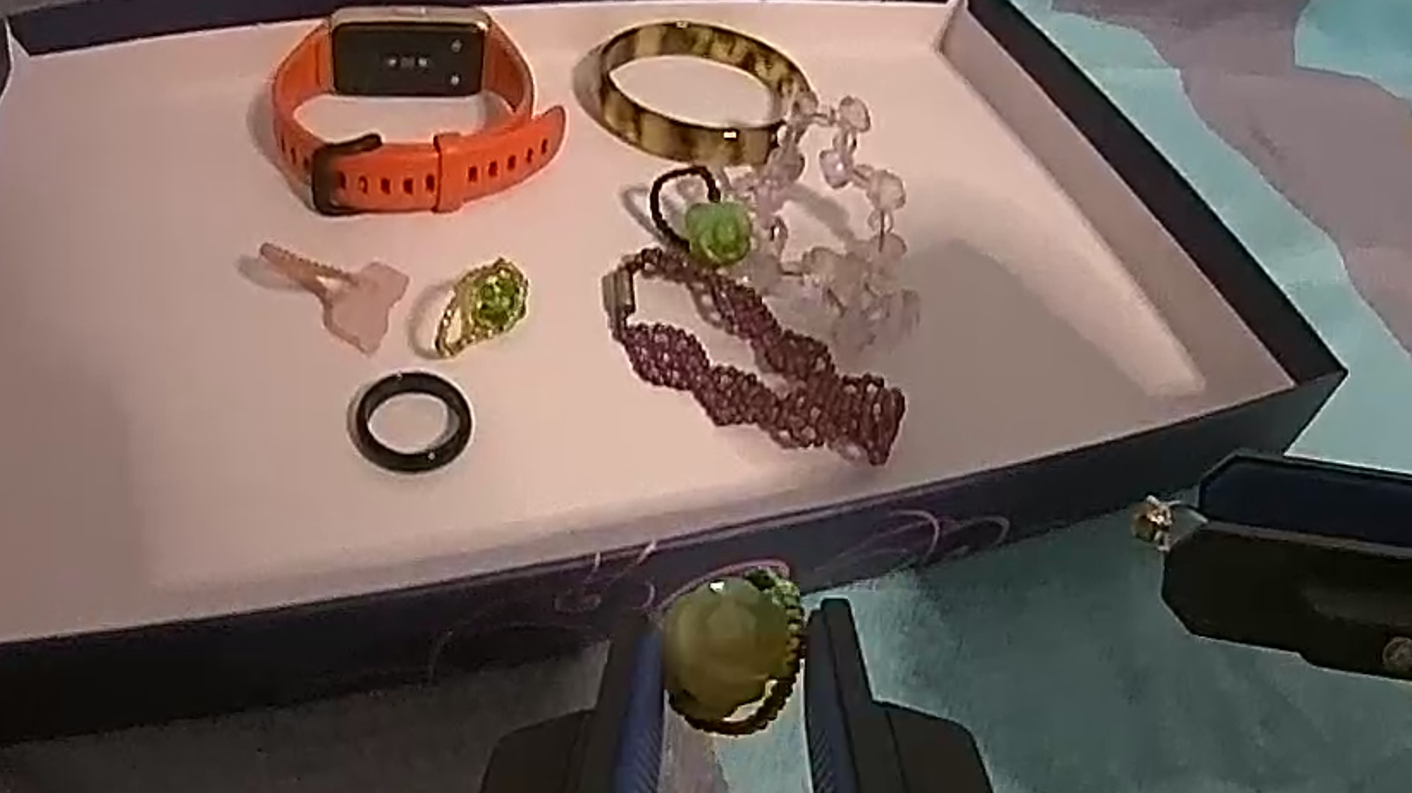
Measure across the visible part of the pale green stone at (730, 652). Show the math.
Actual span ≈ 1.7 cm
Opposite edges: (730, 578), (730, 713)
Apparent span = 713 - 578 = 135 px
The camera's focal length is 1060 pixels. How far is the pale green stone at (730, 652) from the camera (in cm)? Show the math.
Depth = focal length × actual span / apparent span = 1060 × 1.7 / 135 = 13.3 cm
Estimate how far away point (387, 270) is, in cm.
21.7
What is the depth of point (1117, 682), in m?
0.188
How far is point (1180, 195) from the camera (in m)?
0.263
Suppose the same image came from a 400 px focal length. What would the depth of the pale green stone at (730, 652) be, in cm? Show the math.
Depth = focal length × actual span / apparent span = 400 × 1.7 / 135 = 5.0 cm
